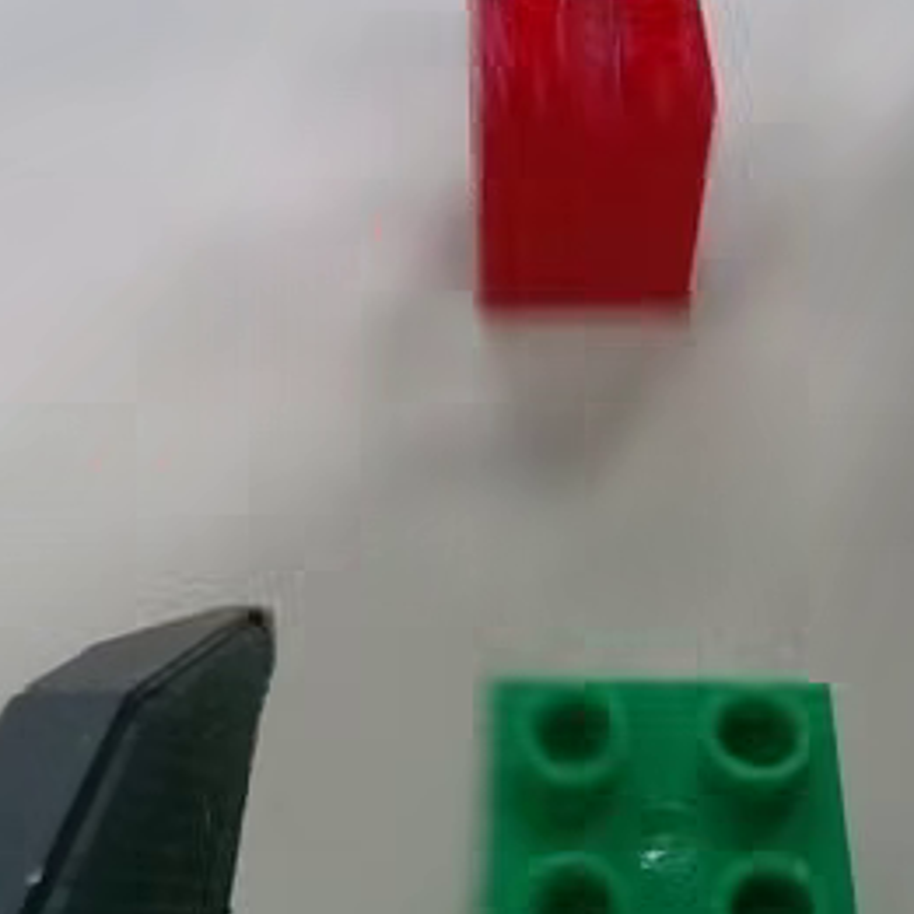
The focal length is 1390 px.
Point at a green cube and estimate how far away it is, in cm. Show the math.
Location: (670, 901)
Opposite edges: (481, 903), (856, 908)
Span in pixels = √((856 − 481)² + (908 − 903)²) = 375 px
Real span ≈ 3.3 cm
Distance from the camera = focal length × real span / span in pixels = 1390 × 3.3 / 375 = 12.2 cm
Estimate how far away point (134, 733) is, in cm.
7.4
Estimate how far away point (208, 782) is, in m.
0.086
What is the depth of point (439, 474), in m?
0.193
